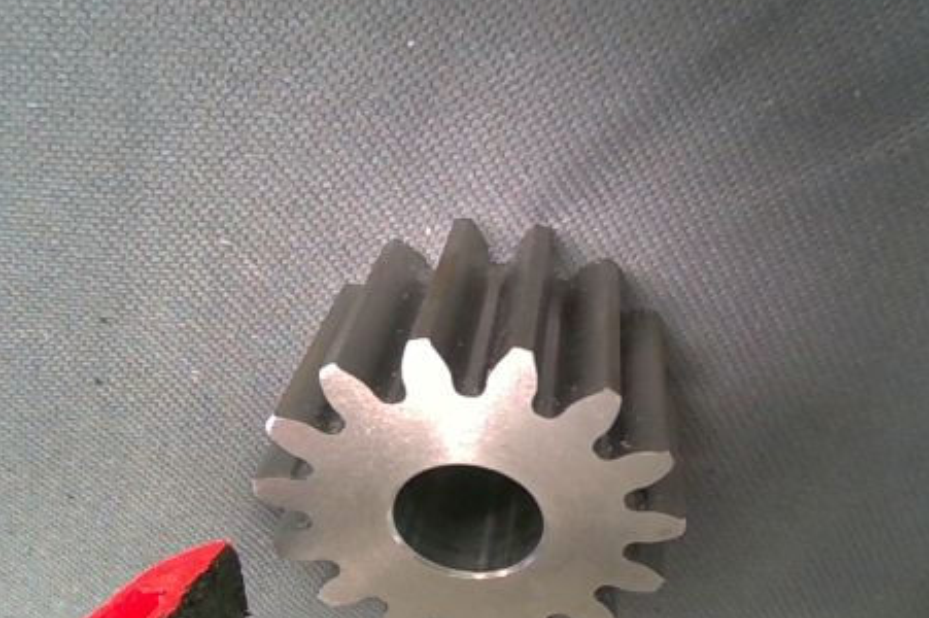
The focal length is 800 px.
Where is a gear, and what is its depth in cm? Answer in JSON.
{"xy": [468, 429], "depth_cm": 7.0}
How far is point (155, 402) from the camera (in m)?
0.100
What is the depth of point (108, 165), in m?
0.082
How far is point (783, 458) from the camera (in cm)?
10.1
